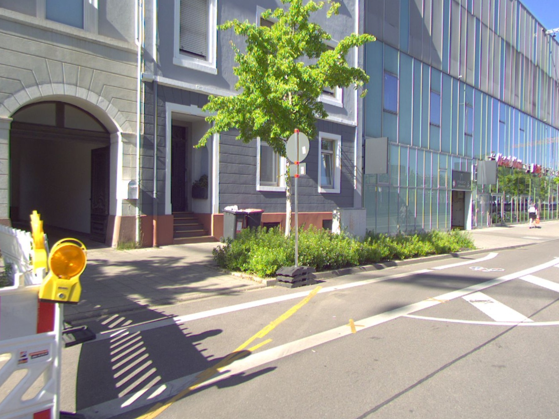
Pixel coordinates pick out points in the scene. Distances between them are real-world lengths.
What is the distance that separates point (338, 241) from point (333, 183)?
25.6 ft

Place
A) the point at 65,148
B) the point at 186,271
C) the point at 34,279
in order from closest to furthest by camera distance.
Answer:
the point at 34,279 < the point at 186,271 < the point at 65,148

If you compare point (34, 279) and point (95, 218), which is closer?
point (34, 279)

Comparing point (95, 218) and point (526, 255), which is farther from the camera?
point (526, 255)

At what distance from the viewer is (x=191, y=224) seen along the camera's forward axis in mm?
12986

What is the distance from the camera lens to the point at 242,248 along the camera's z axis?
8.85 metres

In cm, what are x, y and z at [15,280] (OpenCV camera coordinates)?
(-449, 118, 683)

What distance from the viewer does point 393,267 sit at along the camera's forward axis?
1102cm

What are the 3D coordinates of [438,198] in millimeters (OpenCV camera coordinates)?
(9058, -613, 25012)

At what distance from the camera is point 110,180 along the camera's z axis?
11175 mm

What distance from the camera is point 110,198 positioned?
443 inches

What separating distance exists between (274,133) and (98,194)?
581 cm

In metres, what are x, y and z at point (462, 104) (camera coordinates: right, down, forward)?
(11.31, -6.31, 27.19)

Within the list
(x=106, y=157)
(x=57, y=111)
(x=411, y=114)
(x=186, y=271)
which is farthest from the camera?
(x=411, y=114)

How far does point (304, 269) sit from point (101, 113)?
667cm

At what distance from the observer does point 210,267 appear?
8955 mm

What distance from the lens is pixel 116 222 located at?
10.9 m

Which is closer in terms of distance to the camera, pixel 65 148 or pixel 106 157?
pixel 106 157

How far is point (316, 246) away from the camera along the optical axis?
928 centimetres

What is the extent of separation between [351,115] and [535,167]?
27.6 m

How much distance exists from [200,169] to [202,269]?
18.5 feet

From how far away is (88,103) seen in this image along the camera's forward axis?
1030 cm

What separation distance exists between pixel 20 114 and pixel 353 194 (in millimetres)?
12975
